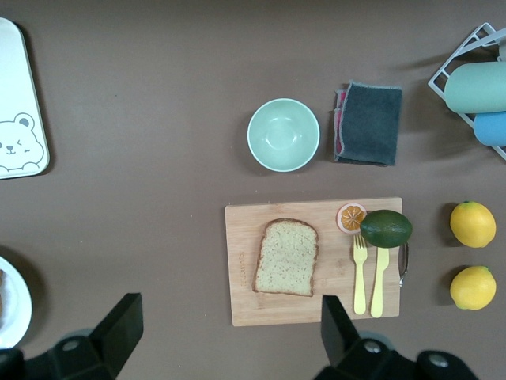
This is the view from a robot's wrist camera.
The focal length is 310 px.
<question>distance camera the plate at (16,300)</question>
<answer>The plate at (16,300) sits about 57.6 cm away.</answer>
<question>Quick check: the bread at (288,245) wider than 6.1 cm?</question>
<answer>yes</answer>
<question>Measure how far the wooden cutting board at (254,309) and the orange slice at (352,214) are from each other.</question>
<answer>I'd say 26.2 cm.</answer>
